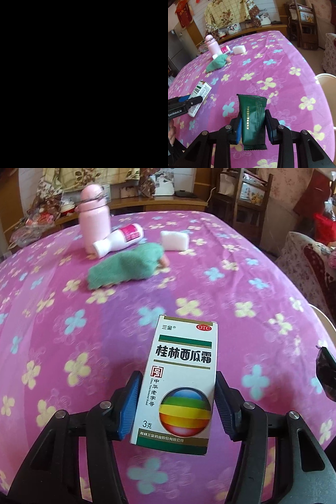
the white medicine box at (184,359) vs the white block at (174,240), which is further away
=> the white block
Where along the depth axis is the pink flowered tablecloth at (50,328), counting from the camera? A rough figure will do.
=> about 19 cm
Verify: the surface at (116,229) has smaller depth from the camera than the green cloth at (125,265). Yes or no?
=> no
